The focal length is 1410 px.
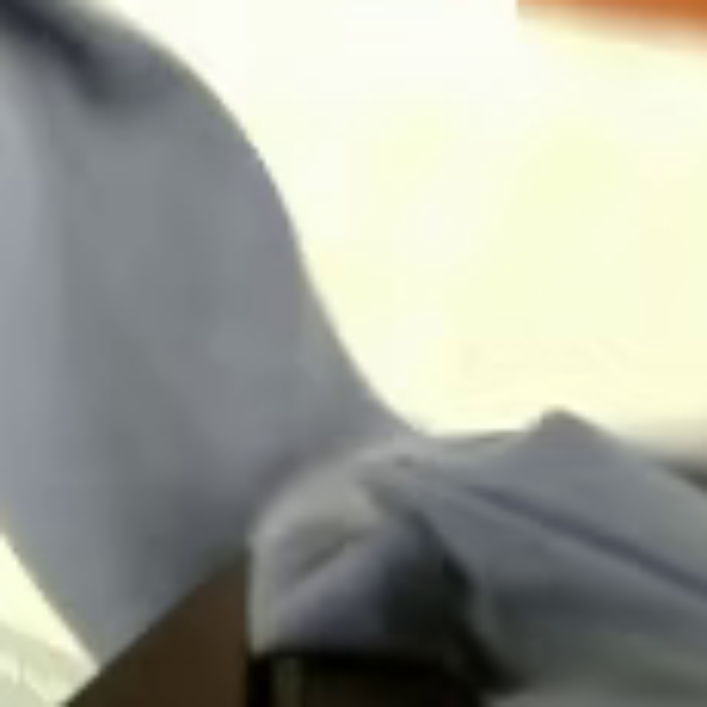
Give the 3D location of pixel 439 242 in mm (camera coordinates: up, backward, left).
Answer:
(51, -655, -40)

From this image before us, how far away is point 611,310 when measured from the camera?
62.6 centimetres

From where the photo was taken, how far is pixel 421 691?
14.6cm

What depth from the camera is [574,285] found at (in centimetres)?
63.3

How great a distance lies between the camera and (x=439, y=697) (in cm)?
14.5

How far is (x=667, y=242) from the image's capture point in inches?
24.61

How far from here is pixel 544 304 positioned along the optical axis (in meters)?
0.64

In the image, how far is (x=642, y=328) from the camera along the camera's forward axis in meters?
0.62

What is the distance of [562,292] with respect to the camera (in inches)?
24.97

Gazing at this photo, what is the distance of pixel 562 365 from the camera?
24.51 inches
